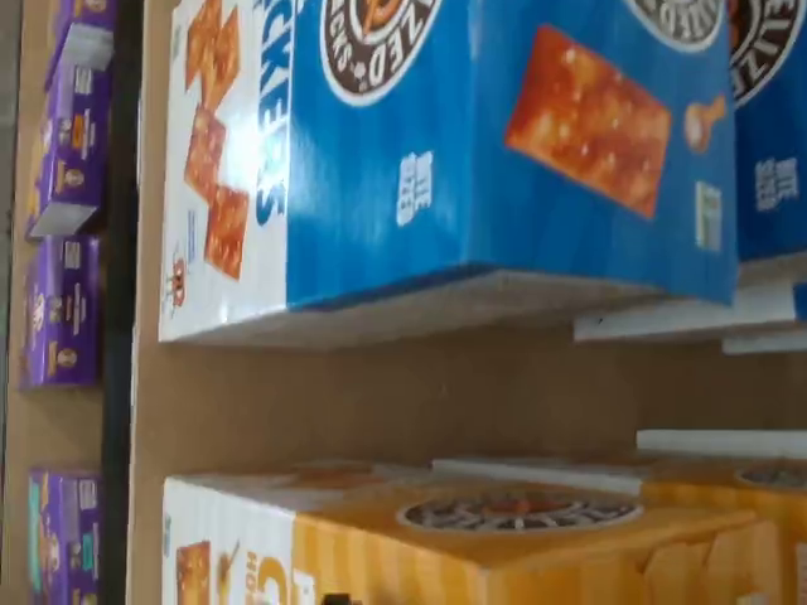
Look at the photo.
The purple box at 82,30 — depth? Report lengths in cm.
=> 75.3 cm
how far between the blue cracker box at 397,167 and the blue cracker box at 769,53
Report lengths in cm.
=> 12.7 cm
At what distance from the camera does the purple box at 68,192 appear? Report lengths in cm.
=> 71.7 cm
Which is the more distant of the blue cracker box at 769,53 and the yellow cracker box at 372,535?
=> the blue cracker box
